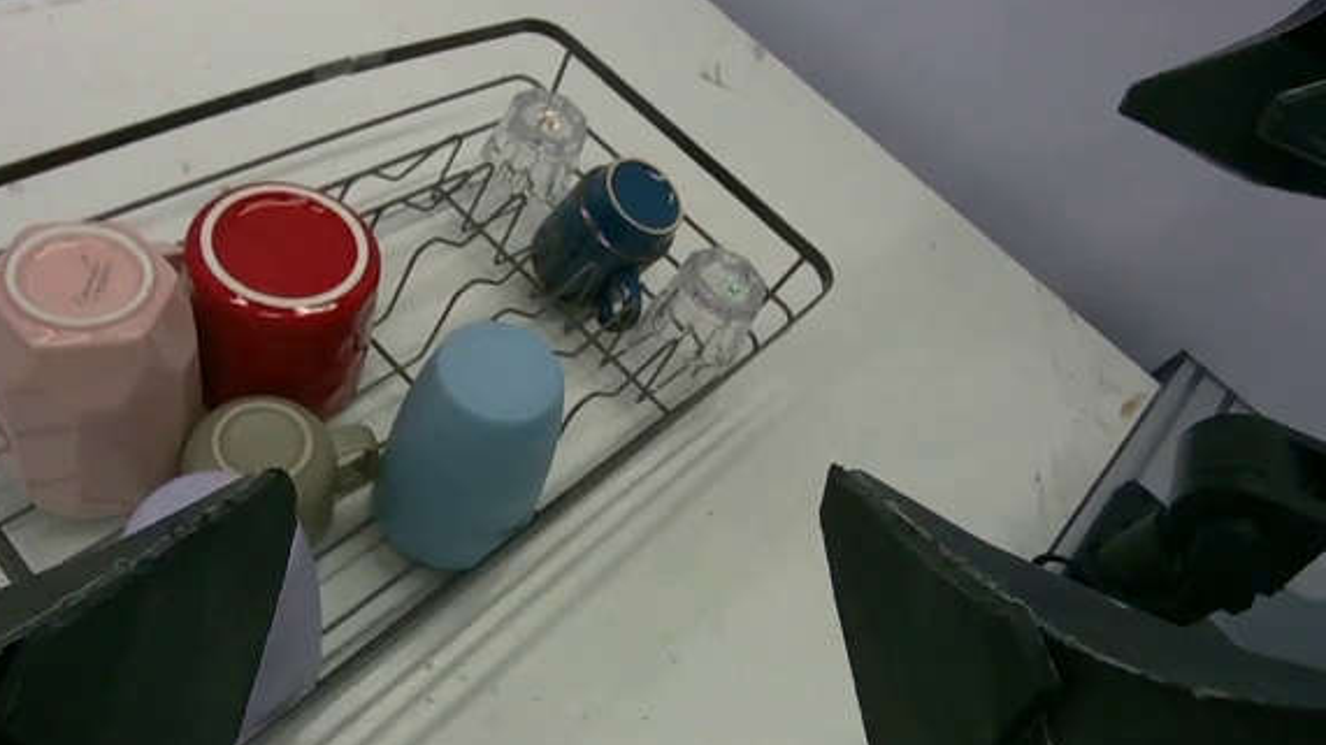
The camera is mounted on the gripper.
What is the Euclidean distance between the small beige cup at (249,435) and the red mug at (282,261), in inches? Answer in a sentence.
The distance from the small beige cup at (249,435) to the red mug at (282,261) is 3.0 inches.
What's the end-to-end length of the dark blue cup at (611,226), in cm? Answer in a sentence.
In real life, the dark blue cup at (611,226) is about 9.5 centimeters long.
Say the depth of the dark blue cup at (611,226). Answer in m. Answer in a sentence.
The dark blue cup at (611,226) has a depth from the camera of 0.494 meters.
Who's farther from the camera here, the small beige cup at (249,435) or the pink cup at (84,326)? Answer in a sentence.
Comparing the pink cup at (84,326) and the small beige cup at (249,435), the more distant object is the small beige cup.
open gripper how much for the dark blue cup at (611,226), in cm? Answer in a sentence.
The dark blue cup at (611,226) is approximately 5.6 centimeters in width.
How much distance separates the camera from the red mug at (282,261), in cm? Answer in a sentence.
Measured from the camera, the red mug at (282,261) is 38.8 centimeters away.
